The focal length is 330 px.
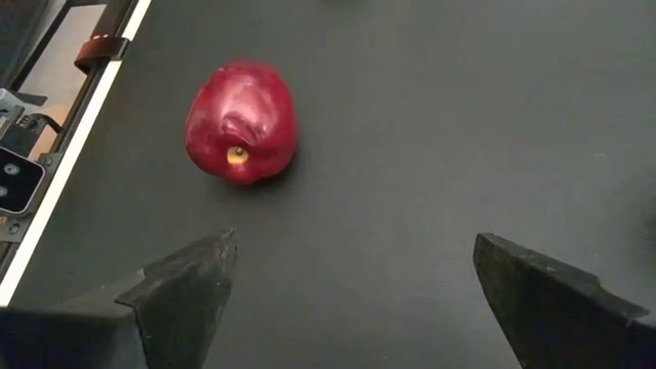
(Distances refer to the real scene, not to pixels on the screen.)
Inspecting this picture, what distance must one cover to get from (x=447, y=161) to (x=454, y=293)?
0.086 m

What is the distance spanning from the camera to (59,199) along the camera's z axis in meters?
0.271

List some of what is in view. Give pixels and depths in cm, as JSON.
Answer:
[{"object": "dark red apple", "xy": [241, 121], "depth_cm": 19.2}]

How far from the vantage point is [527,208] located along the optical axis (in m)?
0.203

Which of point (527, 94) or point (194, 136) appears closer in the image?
point (194, 136)

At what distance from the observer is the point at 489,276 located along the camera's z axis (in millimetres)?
97

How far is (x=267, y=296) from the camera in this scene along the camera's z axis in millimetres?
210

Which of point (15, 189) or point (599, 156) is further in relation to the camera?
point (15, 189)

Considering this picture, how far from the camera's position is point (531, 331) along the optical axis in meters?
0.081

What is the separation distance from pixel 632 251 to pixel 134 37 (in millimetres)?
447

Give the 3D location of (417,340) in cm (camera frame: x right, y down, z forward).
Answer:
(4.9, 8.6, 18.5)

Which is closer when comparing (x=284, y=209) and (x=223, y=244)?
(x=223, y=244)

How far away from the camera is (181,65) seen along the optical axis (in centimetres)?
31.2

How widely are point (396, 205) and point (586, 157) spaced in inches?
4.87

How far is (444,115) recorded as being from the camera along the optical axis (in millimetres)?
240

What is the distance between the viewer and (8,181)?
0.250 meters

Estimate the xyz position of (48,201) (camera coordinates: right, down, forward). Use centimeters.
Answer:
(-23.0, 1.3, 27.0)

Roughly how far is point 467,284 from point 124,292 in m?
0.179
